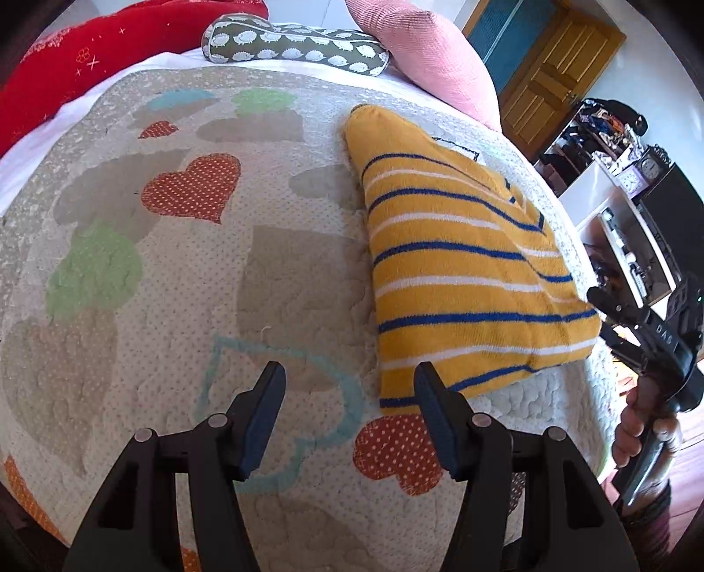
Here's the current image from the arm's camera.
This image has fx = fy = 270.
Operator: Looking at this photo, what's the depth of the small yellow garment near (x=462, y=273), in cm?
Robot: About 15 centimetres
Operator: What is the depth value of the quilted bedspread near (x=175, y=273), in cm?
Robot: About 15 centimetres
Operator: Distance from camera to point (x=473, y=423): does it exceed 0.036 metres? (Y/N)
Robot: Y
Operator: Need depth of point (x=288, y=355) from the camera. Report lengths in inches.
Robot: About 6 inches
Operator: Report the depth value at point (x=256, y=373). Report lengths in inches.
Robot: About 6 inches
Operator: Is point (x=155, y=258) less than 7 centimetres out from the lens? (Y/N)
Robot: N
